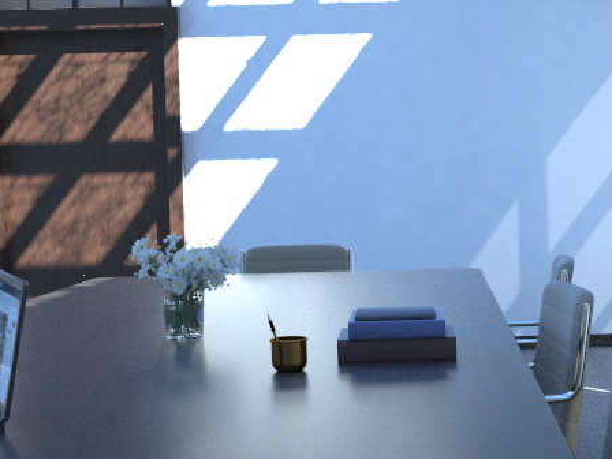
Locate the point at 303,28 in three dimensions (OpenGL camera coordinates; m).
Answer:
(-0.01, 1.40, -8.42)

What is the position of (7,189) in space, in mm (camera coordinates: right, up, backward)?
(-2066, 284, -8747)

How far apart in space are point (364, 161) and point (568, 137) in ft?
4.71

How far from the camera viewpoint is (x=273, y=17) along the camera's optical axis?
27.7 feet

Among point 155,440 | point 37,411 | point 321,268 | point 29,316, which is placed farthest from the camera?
point 321,268

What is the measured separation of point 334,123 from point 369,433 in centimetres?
634

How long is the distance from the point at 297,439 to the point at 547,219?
251 inches

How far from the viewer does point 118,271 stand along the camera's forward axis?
28.5ft

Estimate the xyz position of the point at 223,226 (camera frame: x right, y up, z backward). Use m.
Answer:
(-0.57, 0.03, -8.55)

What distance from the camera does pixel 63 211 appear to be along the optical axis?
28.6 feet

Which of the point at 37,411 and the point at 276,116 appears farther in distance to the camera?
the point at 276,116

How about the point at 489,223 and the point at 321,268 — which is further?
the point at 489,223

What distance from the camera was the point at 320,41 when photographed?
8.42 metres

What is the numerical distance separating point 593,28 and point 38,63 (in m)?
3.87

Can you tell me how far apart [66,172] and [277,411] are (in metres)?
6.51

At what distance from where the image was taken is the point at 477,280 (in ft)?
16.5

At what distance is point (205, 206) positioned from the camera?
856 cm

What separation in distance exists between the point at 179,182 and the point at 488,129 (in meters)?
2.16

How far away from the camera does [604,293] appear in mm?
8301

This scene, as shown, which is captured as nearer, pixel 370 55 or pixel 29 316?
pixel 29 316

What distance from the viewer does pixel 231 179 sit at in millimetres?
8525

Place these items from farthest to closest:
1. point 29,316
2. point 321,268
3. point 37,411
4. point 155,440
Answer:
point 321,268
point 29,316
point 37,411
point 155,440

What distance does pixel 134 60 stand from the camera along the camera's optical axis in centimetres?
861
